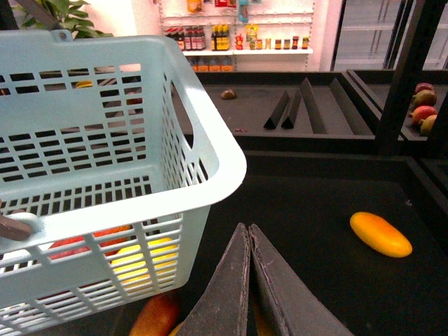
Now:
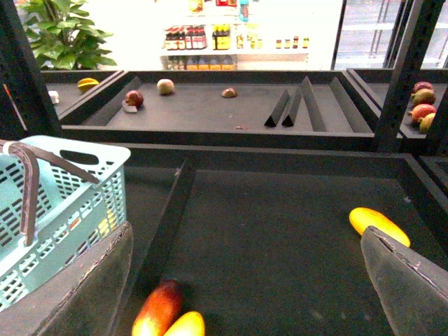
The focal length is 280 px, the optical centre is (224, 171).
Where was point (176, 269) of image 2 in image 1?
hidden
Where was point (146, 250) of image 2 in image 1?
hidden
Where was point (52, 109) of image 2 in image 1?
hidden
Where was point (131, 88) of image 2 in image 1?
hidden
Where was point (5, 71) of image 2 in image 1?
hidden
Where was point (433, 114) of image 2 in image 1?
[434, 116]
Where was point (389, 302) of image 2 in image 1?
on the gripper
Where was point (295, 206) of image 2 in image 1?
[295, 210]
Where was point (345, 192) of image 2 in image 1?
[346, 195]
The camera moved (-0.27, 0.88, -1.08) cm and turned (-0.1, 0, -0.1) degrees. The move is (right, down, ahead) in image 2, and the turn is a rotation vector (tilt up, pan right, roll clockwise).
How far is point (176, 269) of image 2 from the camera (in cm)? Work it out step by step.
Same point in image 1: hidden, so can't triangulate
Depth by eye ≈ 56.2 cm
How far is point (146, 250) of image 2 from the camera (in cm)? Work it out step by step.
Same point in image 1: hidden, so can't triangulate
Depth by eye ≈ 52.8 cm
